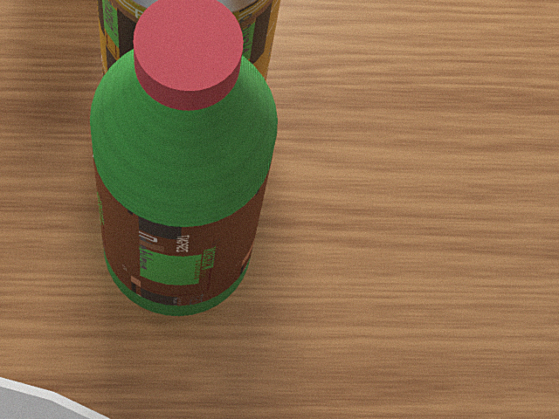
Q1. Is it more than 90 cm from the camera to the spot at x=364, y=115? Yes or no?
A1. No.

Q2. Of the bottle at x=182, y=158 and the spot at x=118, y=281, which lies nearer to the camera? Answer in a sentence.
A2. Of the bottle at x=182, y=158 and the spot at x=118, y=281, the shallower in depth is the bottle at x=182, y=158.

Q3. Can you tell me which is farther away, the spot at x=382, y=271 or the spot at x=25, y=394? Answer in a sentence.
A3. For the spot at x=382, y=271 versus the spot at x=25, y=394, the deeper object is the spot at x=382, y=271.

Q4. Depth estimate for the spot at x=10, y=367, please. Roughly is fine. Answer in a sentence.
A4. The spot at x=10, y=367 has a depth from the camera of 51 cm.

